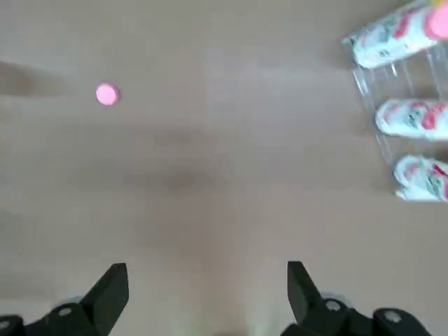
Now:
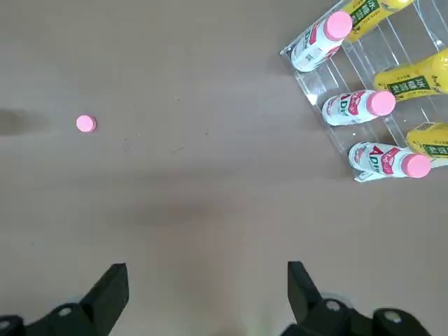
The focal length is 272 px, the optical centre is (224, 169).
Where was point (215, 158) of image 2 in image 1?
[249, 152]
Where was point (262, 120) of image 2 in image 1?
[308, 116]
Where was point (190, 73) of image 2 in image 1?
[234, 51]
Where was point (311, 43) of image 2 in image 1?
[396, 37]
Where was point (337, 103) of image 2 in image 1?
[404, 111]
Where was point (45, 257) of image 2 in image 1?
[49, 235]
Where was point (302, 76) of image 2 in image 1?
[363, 71]
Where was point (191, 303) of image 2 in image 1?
[200, 298]
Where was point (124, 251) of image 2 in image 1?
[135, 238]
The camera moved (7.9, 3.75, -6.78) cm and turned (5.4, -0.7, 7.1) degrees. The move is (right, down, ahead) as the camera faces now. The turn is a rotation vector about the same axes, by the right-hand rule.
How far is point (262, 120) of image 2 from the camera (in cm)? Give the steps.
Match in image 1: (308, 116)
Lens distortion: small
Corrected for the turn = (308, 116) rotated by (-5.4, 0.7, -7.1) degrees = (305, 132)
Parallax in x = 305 - 262 = 43 px
Pixels from centre = 305 - 224 = 81 px
Depth = (focal length × move right - pixels from centre × move ahead) / parallax = (272 × 7.9 - 81 × (-6.78)) / 43 = (2148.8 - (-549.18)) / 43 = 2697.98 / 43 = 62.7 cm
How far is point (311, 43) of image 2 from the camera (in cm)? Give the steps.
Match in image 1: (396, 37)
Lens distortion: small
Corrected for the turn = (396, 37) rotated by (-5.4, 0.7, -7.1) degrees = (378, 47)
Parallax in x = 378 - 311 = 67 px
Pixels from centre = 378 - 224 = 154 px
Depth = (focal length × move right - pixels from centre × move ahead) / parallax = (272 × 7.9 - 154 × (-6.78)) / 67 = (2148.8 - (-1044.12)) / 67 = 3192.92 / 67 = 47.7 cm
